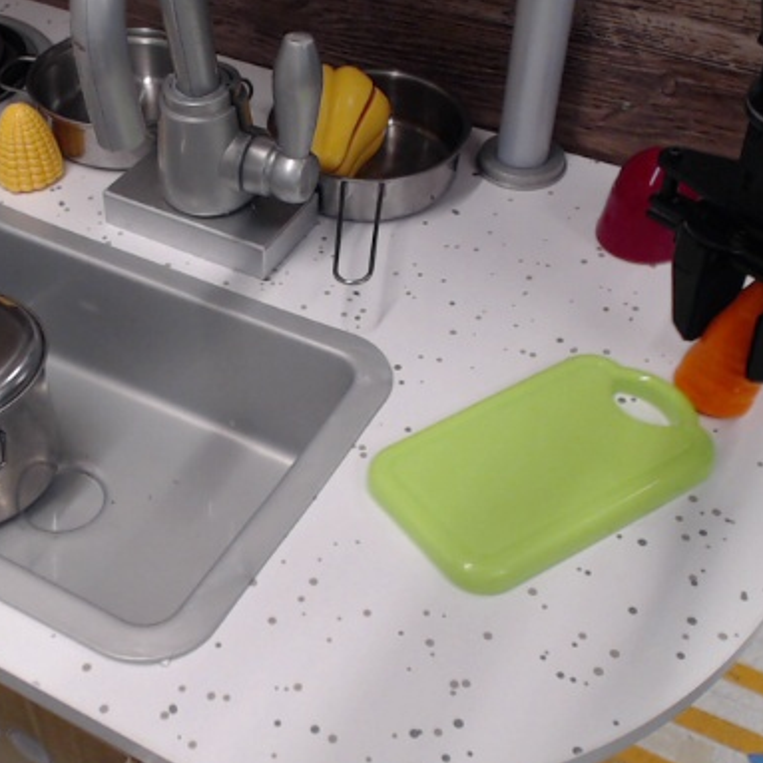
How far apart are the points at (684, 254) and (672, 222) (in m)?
0.018
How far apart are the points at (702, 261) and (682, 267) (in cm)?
1.1
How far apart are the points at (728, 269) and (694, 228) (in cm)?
3.0
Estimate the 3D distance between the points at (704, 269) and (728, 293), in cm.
3.0
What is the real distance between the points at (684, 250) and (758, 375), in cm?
5.5
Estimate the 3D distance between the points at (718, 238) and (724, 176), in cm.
2.3
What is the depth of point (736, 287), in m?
0.480
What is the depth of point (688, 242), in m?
0.454
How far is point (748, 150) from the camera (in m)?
0.416
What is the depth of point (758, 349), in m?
0.449
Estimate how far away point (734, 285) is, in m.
0.478
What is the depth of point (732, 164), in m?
0.452
